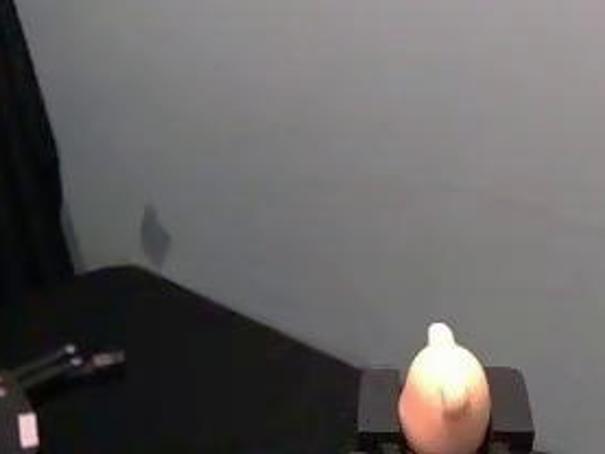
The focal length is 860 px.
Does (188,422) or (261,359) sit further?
(261,359)

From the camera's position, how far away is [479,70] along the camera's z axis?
0.52 meters

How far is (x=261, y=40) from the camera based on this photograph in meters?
0.68

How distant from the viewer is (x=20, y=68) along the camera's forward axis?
1.03 metres

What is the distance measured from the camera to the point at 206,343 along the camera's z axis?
2.649 ft

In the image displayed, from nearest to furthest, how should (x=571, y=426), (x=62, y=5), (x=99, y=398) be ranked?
(x=571, y=426) → (x=99, y=398) → (x=62, y=5)

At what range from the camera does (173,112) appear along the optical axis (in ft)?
2.70

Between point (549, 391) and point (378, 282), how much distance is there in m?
0.16

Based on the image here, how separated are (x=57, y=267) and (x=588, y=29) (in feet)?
2.73

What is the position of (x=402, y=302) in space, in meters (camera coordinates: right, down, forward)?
(0.077, 0.056, 0.660)

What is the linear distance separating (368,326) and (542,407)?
0.560 feet

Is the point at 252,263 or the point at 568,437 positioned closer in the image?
the point at 568,437

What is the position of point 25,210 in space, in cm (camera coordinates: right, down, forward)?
(-32.8, -2.3, 107.5)

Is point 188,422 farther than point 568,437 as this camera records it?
Yes

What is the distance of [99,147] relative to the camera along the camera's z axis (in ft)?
3.21

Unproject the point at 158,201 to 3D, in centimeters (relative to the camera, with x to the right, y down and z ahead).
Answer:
(-14.6, -2.8, 91.3)

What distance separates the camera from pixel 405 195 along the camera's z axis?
61.4cm

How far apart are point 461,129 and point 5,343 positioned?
53.5 centimetres

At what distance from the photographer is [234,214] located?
80.5cm

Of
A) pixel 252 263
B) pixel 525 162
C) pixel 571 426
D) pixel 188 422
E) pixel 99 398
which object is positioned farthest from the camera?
pixel 252 263

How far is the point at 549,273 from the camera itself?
1.753 feet

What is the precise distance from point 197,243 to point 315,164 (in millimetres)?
236

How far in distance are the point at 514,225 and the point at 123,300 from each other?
0.50 metres
